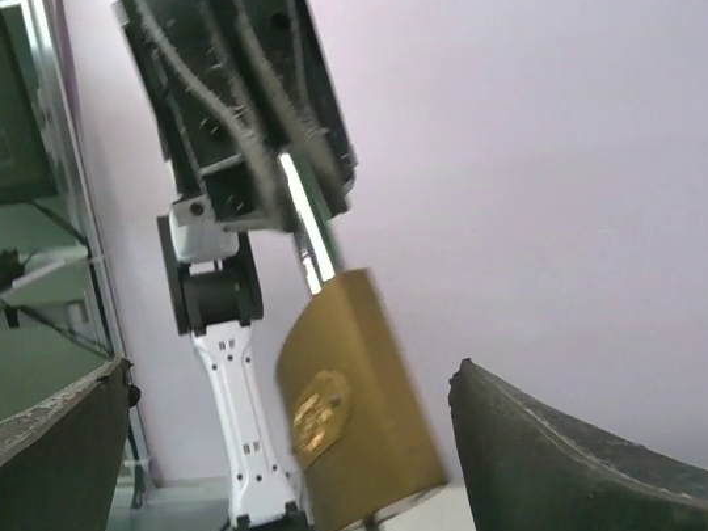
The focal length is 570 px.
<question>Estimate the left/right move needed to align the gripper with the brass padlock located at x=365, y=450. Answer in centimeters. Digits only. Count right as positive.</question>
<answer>1.5</answer>
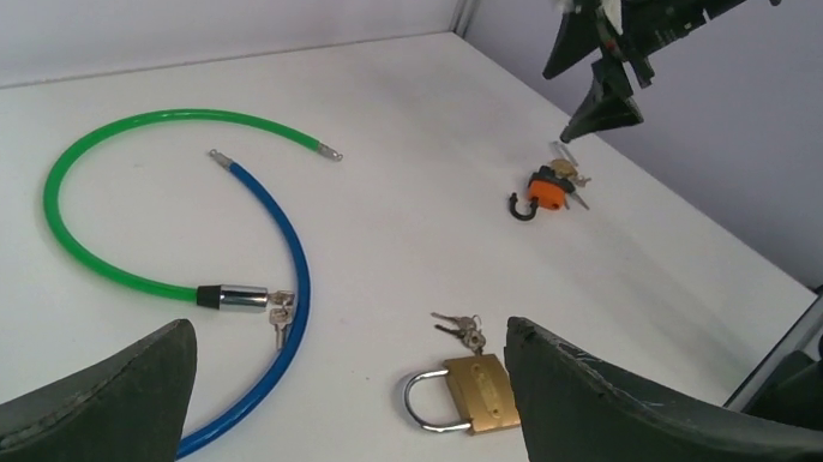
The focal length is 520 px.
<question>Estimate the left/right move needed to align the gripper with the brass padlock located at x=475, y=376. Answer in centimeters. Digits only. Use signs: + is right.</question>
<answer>10.3</answer>
